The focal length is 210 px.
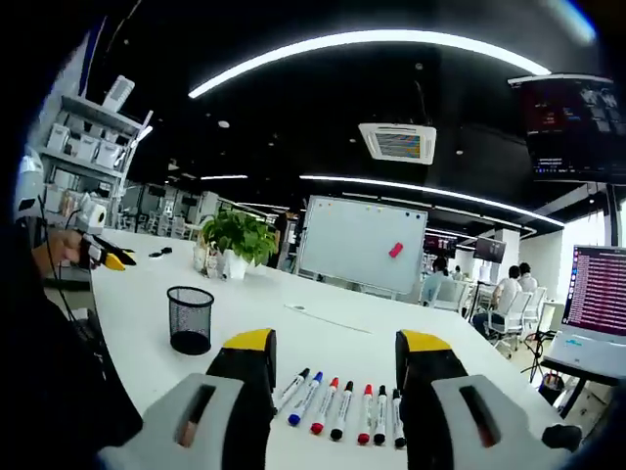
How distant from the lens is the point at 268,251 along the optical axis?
0.915 m

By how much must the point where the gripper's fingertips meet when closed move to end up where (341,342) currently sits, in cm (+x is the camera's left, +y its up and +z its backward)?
(-2.1, -20.3, -34.1)

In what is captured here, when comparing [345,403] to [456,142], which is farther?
[456,142]

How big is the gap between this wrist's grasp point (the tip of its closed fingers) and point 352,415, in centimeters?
20.1

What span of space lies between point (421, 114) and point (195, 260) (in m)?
2.683

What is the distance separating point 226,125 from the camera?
295.2 centimetres

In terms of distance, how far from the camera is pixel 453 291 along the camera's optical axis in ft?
7.551

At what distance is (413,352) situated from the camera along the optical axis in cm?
7.8

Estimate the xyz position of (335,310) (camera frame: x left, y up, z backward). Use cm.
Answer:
(-2.7, -27.0, -74.1)

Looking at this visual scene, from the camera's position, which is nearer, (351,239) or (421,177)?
(351,239)

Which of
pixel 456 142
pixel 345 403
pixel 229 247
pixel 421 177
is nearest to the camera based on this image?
pixel 345 403

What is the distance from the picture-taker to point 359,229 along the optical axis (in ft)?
4.961

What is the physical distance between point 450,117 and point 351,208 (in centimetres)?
182.2

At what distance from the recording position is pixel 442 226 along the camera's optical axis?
5480 mm

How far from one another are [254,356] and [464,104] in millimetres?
2649

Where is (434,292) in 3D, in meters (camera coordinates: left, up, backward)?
(-1.380, -0.695, -2.372)

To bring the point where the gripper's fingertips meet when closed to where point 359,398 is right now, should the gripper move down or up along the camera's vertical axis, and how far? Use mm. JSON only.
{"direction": "down", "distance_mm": 194}

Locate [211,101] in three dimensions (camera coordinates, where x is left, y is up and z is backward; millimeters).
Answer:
(1788, 2101, -2243)

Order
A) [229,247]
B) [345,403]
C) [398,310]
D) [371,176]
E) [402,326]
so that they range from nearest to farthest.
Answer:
[345,403]
[402,326]
[229,247]
[398,310]
[371,176]

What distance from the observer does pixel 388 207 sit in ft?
4.768

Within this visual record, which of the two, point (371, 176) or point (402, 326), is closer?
point (402, 326)

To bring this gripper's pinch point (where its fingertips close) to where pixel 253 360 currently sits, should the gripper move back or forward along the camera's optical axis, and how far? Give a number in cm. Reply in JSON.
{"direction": "back", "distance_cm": 6.0}

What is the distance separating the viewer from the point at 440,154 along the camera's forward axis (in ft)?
8.855

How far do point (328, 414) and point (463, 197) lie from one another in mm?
4772

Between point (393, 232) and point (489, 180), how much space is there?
3.081 meters

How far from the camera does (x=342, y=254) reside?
1.539 m

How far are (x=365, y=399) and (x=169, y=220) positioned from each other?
649.1 cm
